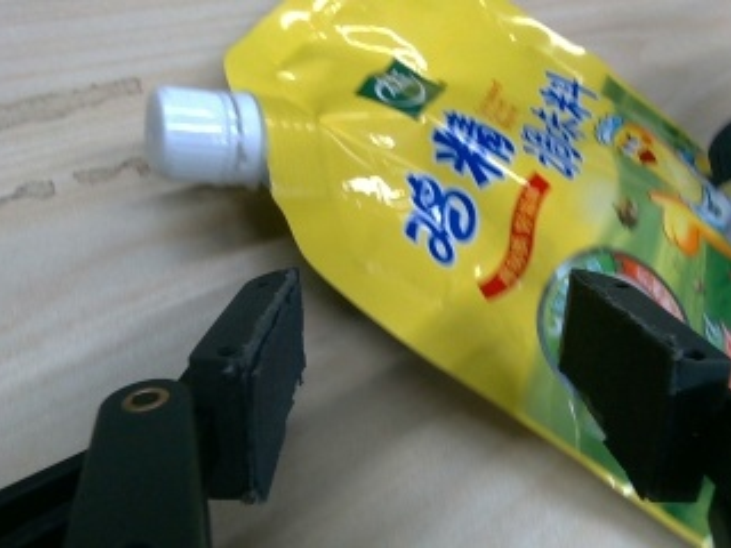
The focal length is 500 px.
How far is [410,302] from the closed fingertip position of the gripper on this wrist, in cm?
0.6

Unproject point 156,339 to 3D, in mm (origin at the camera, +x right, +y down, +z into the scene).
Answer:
(-48, 15, 116)

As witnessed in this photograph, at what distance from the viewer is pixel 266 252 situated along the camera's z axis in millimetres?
132

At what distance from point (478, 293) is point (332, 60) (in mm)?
81

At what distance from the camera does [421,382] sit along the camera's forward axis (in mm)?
128

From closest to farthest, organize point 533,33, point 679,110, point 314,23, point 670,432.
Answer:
point 670,432 < point 314,23 < point 533,33 < point 679,110

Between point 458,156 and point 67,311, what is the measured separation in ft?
0.34

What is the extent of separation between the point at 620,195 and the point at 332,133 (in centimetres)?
8.4

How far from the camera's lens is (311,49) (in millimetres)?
149

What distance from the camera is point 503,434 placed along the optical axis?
12.7 centimetres

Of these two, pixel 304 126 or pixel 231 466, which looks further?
pixel 304 126

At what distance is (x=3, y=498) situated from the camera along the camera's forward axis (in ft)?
0.20

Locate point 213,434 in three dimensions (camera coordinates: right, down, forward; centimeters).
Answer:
(-2.1, 2.2, 6.9)

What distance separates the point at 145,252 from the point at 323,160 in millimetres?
49

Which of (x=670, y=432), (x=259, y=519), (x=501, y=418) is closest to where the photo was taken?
(x=670, y=432)

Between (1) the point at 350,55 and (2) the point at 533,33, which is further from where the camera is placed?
(2) the point at 533,33

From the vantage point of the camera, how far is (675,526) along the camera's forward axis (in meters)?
0.10

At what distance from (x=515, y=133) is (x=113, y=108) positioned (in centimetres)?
11.3

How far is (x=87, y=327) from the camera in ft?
0.37

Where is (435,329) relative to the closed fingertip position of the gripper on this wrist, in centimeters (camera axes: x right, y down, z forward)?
(0.0, 0.6, 0.2)

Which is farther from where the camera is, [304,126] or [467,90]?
[467,90]

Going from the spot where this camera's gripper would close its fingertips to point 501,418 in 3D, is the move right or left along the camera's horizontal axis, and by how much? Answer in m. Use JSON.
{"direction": "right", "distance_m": 0.020}

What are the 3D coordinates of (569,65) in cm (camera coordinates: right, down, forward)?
(7.6, -7.8, 18.0)

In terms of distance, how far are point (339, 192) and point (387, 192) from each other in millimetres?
13

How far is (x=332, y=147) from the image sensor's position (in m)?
0.13

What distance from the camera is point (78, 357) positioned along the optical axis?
111 millimetres

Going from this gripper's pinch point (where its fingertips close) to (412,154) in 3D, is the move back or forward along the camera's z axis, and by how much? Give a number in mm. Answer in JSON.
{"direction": "forward", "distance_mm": 20}
